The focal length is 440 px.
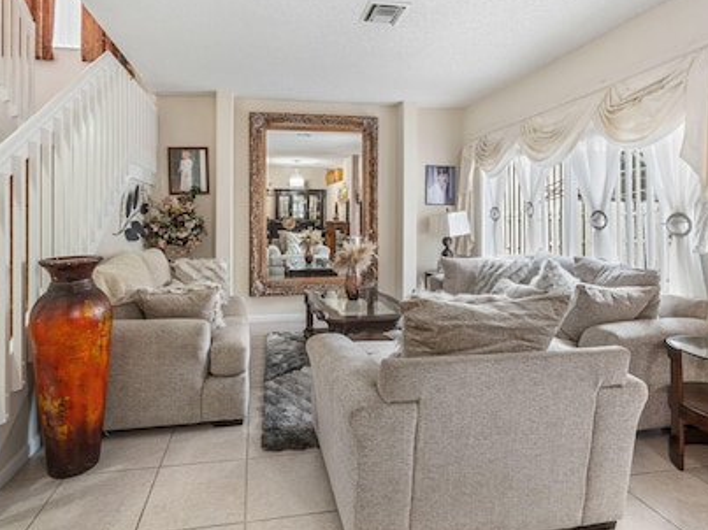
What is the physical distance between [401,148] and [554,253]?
2.08m

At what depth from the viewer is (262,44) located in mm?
3421

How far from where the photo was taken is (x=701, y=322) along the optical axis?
2.62 metres

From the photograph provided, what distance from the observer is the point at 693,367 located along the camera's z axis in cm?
255

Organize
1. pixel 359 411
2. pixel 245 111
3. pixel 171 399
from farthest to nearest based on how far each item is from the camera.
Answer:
pixel 245 111
pixel 171 399
pixel 359 411

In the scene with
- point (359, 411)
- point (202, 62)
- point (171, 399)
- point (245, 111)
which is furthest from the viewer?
point (245, 111)

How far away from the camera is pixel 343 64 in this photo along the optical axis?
3.88 metres

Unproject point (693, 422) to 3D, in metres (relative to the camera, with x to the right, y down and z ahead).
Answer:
(1.59, 0.73, 2.24)

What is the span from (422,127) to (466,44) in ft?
6.68

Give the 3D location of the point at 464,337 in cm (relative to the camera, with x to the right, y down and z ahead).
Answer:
(37, 24, 156)

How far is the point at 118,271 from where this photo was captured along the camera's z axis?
2.85m

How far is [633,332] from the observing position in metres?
2.48

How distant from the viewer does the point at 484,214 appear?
5354 millimetres

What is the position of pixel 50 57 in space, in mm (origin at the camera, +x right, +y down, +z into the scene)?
(-2933, -2008, 3871)

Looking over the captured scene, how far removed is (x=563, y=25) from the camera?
322cm

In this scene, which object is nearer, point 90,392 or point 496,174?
point 90,392

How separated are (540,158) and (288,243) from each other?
2854mm

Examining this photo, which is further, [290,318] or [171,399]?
[290,318]

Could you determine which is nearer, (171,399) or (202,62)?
(171,399)

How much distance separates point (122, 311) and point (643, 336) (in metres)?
2.86

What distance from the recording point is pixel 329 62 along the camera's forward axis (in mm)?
3831

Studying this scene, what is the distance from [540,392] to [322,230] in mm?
4067

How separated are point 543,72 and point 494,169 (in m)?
1.11
